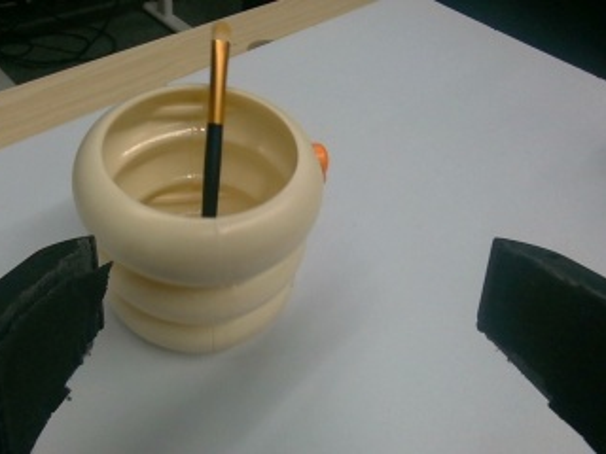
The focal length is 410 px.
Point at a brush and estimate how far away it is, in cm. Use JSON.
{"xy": [218, 70], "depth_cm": 18.2}
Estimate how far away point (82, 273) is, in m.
0.079
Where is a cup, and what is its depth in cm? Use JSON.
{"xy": [201, 277], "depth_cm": 15.1}
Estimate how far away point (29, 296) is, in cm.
6.5
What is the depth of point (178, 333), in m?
0.191
